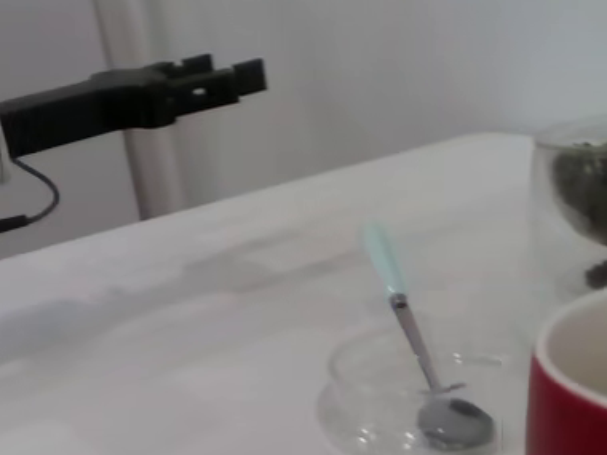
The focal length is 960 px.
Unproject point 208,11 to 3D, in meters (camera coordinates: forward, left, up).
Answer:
(1.271, 0.126, 0.287)

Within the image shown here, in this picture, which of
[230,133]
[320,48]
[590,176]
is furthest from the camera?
[230,133]

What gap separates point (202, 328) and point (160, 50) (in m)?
1.021

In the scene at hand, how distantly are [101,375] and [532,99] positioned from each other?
0.471 m

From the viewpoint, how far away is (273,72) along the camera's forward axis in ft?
3.822

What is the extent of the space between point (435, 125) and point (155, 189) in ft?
2.507

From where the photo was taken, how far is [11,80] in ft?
4.688

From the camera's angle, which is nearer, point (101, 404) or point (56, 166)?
point (101, 404)

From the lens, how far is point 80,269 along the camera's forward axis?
65.2 centimetres

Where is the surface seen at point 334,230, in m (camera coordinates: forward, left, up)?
(0.629, -0.020, -0.002)

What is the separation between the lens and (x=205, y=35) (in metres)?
1.304

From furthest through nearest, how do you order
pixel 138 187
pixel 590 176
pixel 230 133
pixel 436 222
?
pixel 138 187 → pixel 230 133 → pixel 436 222 → pixel 590 176

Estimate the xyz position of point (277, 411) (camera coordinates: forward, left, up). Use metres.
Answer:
(0.390, 0.011, -0.073)

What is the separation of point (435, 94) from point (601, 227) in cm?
50.1

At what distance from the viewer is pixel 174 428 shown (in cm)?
39.0

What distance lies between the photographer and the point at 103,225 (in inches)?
60.07

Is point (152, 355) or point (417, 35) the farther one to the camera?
point (417, 35)

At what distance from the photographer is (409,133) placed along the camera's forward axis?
959 mm

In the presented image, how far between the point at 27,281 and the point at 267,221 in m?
0.170

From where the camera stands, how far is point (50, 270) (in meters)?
0.663

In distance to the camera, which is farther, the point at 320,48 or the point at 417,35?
the point at 320,48

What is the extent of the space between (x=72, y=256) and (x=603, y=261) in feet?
1.297

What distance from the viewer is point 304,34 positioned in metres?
1.078
